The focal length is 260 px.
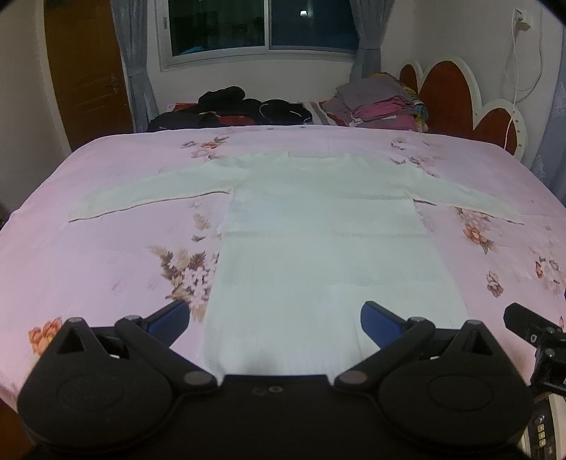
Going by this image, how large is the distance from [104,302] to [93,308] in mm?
21

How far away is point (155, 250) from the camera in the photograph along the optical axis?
0.400 metres

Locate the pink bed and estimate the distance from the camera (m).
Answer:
(88, 265), 0.359 m

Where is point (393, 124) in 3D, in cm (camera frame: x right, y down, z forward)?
(73.2, -72.1, 142.1)

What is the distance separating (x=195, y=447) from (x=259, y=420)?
0.015m

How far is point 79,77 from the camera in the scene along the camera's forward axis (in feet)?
5.050

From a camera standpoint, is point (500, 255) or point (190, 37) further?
point (190, 37)

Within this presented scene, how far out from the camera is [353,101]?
1585 millimetres

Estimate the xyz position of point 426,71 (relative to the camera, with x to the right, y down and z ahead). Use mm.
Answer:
(1097, -1228, 1394)

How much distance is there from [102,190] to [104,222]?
0.459 feet

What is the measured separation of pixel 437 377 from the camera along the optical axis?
0.053 meters

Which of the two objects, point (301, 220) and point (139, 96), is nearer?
point (301, 220)

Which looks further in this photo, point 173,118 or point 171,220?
point 173,118

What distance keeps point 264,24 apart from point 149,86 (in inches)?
42.16

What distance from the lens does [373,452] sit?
0.036 meters

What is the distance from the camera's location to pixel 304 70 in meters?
1.847

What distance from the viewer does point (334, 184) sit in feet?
1.776

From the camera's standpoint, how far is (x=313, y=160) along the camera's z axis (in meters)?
0.621
